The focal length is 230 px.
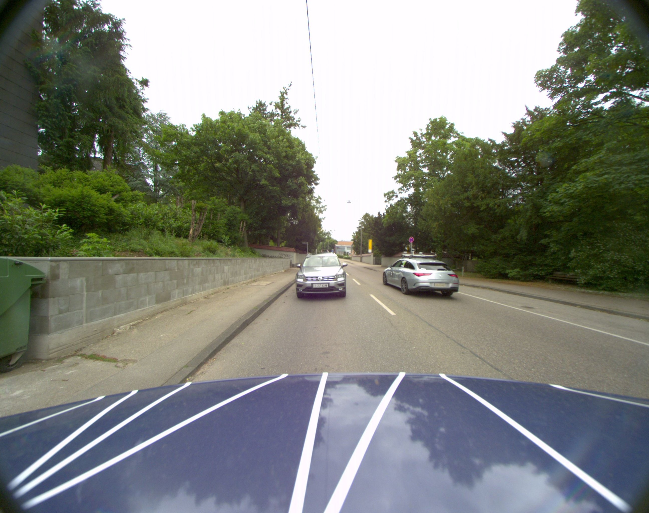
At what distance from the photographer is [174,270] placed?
584 cm

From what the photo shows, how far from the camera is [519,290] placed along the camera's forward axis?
11372 mm

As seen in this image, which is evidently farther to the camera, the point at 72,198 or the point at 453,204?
the point at 453,204

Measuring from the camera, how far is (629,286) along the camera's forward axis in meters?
10.3

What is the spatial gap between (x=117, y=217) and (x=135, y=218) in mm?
3149

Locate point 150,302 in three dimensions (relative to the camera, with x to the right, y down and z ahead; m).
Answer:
(-3.87, 0.96, 5.04)

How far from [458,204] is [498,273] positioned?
5.68 meters

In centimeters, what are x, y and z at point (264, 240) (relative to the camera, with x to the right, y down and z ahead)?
(-738, -221, 2726)

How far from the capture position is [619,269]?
10.1 m

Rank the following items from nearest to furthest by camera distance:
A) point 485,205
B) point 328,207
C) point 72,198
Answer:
point 72,198 < point 485,205 < point 328,207

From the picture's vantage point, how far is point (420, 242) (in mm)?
28205

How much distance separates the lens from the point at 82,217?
5.37 m

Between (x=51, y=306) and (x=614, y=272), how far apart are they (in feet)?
56.4

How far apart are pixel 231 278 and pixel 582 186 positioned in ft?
42.7

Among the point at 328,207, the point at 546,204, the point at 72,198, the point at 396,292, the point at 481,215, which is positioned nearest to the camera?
the point at 72,198

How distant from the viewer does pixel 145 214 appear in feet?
31.2

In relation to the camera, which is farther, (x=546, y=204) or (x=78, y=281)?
(x=546, y=204)

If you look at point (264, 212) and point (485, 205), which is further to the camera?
point (264, 212)

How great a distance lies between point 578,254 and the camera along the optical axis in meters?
10.7

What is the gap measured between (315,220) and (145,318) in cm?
2546

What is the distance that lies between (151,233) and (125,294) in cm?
443

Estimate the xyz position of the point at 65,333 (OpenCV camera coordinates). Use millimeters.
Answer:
(-3883, 1109, 3400)

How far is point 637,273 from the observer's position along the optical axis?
29.5 feet
